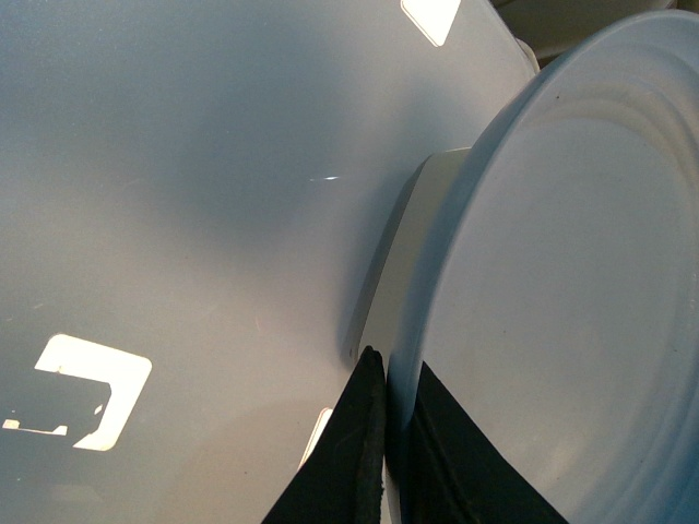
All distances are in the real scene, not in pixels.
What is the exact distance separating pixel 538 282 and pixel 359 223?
28.0cm

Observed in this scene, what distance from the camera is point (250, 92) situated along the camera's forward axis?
1.121ft

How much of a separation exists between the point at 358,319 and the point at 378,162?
152mm

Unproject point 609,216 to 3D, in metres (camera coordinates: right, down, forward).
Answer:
(0.093, -0.018, 0.154)

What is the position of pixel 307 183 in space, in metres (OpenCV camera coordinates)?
(-0.035, -0.072, 0.376)

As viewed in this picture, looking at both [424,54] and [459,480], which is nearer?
[459,480]

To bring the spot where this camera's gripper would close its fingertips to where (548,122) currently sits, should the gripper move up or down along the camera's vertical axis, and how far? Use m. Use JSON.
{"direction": "up", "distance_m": 0.065}

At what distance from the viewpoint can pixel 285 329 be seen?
37.1 cm

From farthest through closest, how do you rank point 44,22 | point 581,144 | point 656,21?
point 44,22 → point 581,144 → point 656,21

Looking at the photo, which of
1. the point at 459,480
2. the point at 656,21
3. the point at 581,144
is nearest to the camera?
the point at 459,480

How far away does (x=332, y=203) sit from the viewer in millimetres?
392

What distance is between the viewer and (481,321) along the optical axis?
4.98 inches

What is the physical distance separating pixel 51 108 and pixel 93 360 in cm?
16.2

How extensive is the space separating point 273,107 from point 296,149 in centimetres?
3.7

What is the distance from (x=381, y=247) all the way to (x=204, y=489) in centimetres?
25.7

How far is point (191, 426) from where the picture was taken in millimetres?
328

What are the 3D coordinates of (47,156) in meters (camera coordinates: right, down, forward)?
(-0.186, -0.069, 0.266)

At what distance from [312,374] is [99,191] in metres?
0.222

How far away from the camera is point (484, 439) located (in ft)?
0.233

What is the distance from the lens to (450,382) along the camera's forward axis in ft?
0.405

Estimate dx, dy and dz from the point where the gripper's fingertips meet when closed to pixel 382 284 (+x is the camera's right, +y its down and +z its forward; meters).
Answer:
(0.023, -0.006, 0.299)

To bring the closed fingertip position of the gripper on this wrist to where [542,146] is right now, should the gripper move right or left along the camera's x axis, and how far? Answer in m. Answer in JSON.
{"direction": "right", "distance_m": 0.050}

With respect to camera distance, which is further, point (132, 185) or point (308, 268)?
point (308, 268)

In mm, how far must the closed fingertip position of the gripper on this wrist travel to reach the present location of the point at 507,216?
58

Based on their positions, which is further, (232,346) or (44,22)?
(232,346)

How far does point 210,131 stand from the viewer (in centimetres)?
32.5

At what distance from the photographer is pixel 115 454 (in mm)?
297
